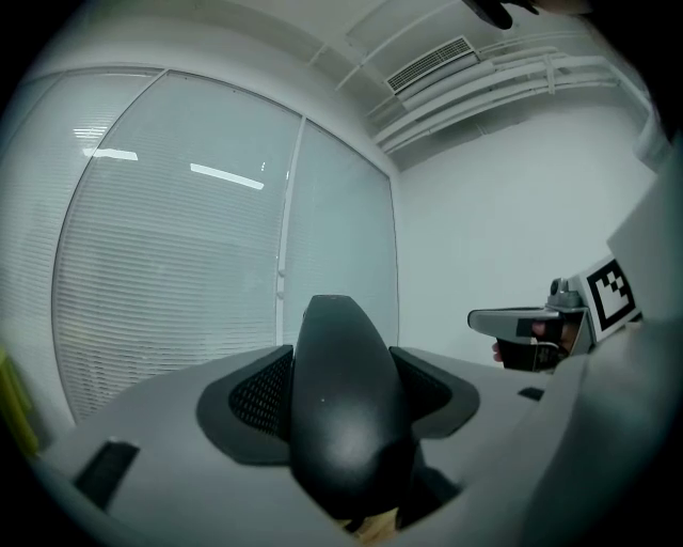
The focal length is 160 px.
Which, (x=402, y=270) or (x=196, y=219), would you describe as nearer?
(x=196, y=219)

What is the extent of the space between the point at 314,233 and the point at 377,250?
0.584m

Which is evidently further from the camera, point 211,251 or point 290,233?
point 290,233

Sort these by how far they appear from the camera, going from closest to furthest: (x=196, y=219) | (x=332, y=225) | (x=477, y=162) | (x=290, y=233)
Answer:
1. (x=196, y=219)
2. (x=290, y=233)
3. (x=332, y=225)
4. (x=477, y=162)

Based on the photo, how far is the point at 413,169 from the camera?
167.3cm

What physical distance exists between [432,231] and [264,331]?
1592 millimetres

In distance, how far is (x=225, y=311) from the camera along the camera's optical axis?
0.552 metres

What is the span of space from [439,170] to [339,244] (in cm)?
152.4

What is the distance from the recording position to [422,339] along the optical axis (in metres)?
1.292

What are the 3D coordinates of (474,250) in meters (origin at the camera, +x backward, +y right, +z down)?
(-1.156, 1.134, -0.186)

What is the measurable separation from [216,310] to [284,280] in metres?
0.324

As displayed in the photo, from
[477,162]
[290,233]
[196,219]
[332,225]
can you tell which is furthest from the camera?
[477,162]

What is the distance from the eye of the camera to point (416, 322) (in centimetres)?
135.6

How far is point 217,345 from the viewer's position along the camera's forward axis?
50.9 cm

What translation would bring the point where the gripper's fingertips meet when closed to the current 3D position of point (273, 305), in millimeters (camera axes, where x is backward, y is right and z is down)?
(-581, -321, 96)

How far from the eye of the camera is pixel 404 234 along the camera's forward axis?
1.599 m

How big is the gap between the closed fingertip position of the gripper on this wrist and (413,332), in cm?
148.3

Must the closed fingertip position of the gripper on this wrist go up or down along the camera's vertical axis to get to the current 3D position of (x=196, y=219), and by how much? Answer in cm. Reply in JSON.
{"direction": "up", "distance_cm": 26.4}

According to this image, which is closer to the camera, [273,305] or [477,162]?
[273,305]

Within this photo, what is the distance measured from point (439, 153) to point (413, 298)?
1728mm

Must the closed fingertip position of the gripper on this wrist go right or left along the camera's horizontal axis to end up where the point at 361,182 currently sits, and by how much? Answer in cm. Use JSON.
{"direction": "right", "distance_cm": 14.7}

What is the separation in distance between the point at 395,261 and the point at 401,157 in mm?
1495

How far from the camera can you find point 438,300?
1282 millimetres

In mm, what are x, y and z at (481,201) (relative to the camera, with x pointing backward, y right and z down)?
(-1148, 1292, -658)

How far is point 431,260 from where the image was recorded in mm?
1385

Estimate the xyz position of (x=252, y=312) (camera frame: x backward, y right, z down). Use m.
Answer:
(-0.625, -0.385, 0.173)

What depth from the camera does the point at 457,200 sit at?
4.283 ft
